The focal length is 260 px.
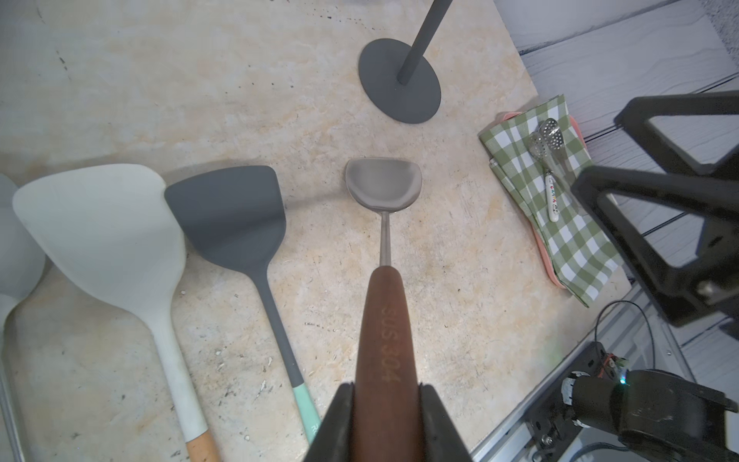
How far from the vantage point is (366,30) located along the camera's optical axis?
1.318ft

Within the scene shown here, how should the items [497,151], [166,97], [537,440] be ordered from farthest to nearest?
[497,151] → [537,440] → [166,97]

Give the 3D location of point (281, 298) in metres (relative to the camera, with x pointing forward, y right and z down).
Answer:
(0.275, -0.103, 0.054)

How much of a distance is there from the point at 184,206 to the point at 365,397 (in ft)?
0.764

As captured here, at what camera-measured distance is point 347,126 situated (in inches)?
13.84

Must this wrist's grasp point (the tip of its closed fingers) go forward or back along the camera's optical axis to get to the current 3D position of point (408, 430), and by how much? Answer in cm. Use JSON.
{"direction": "back", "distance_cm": 2.3}

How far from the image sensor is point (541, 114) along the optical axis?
1.567 ft

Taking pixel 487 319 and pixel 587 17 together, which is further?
pixel 587 17

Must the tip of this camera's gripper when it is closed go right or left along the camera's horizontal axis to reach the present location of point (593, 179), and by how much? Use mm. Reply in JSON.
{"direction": "right", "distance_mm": 103}

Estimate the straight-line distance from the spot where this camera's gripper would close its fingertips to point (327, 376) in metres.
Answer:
0.205

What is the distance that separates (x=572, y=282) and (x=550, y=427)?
0.208m

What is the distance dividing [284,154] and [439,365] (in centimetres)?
30.9

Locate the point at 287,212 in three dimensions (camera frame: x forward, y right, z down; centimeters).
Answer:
(29.7, -10.5, -3.4)

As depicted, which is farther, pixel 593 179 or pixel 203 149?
pixel 203 149

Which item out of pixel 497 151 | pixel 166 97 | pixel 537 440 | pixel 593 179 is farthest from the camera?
pixel 497 151

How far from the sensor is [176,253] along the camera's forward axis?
0.231 m

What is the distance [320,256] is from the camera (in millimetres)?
300

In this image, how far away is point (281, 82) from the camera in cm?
33.0

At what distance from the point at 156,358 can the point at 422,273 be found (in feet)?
0.938

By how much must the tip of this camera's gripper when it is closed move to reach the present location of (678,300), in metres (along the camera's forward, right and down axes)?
(0.022, 0.136, -0.027)

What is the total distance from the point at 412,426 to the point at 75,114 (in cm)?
38.1

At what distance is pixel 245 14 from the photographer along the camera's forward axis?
13.08 inches

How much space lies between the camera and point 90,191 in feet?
0.653

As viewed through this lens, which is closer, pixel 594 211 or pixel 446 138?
pixel 594 211

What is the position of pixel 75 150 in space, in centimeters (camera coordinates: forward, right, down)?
(24.0, -28.1, -8.2)

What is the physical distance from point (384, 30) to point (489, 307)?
43.5 cm

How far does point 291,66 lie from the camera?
34.1cm
